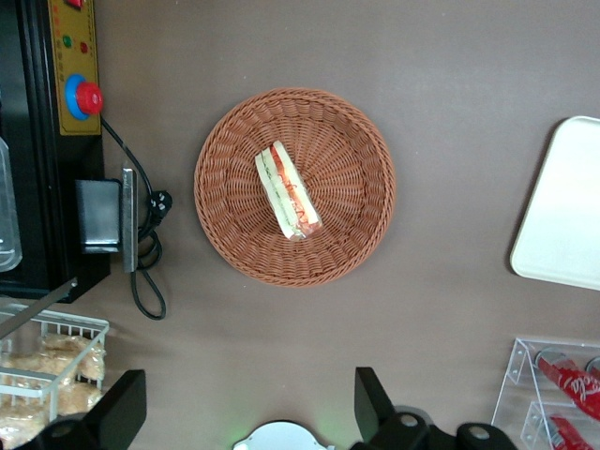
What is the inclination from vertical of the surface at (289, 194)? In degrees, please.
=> 51
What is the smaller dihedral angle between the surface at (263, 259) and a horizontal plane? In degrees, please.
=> 40
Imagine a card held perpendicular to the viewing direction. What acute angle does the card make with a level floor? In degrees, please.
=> 14
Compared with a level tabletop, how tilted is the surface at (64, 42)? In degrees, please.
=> 87
